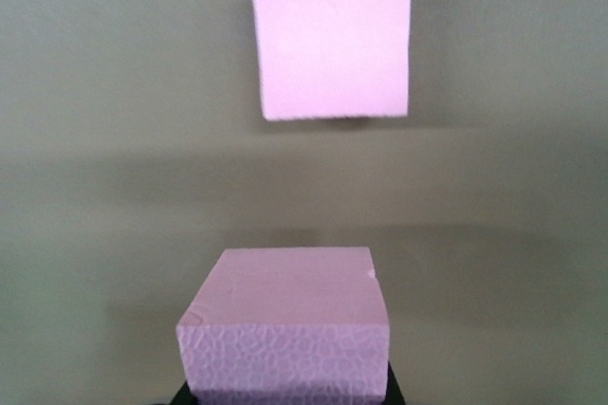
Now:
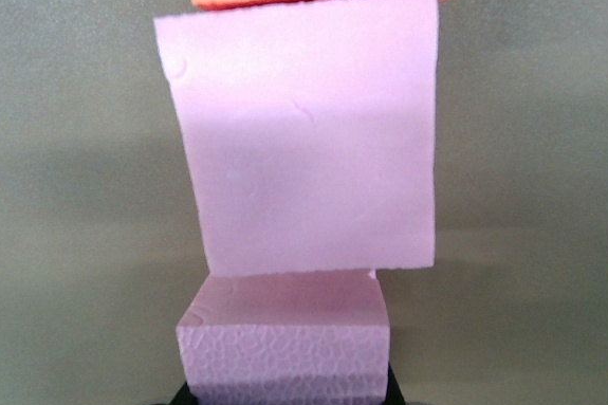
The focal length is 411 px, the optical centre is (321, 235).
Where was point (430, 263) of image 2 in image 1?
[405, 108]
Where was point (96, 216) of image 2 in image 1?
[164, 106]
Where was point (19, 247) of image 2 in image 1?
[102, 130]
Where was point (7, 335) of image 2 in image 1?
[84, 205]
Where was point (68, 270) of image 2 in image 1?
[138, 150]
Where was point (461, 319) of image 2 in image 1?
[432, 199]
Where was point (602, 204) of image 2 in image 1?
[533, 108]
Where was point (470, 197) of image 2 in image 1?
[440, 99]
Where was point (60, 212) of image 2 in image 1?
[137, 102]
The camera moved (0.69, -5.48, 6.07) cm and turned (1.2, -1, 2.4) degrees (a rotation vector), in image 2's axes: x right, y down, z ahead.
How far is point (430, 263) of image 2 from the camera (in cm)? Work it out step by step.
In image 1: (405, 108)
Lens distortion: small
With the camera's turn undone = (405, 108) rotated by (-1.2, 1, -2.4) degrees = (407, 113)
Parallax in y = 113 − 263 = -150 px
Pixels from centre = 113 − 235 = -122 px
Depth = (focal length × move down − pixels from centre × move ahead) ÷ parallax = (411 × (-5.48) − (-122) × 6.07) ÷ (-150) = (-2252.28 − (-740.54)) ÷ (-150) = -1511.74 ÷ (-150) = 10.1 cm
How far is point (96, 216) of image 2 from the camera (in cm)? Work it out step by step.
In image 1: (164, 106)
Lens distortion: small
With the camera's turn undone = (164, 106) rotated by (-1.2, 1, -2.4) degrees = (168, 123)
Parallax in y = 123 − 216 = -93 px
Pixels from centre = 123 − 235 = -112 px
Depth = (focal length × move down − pixels from centre × move ahead) ÷ parallax = (411 × (-5.48) − (-112) × 6.07) ÷ (-93) = (-2252.28 − (-679.84)) ÷ (-93) = -1572.44 ÷ (-93) = 16.9 cm
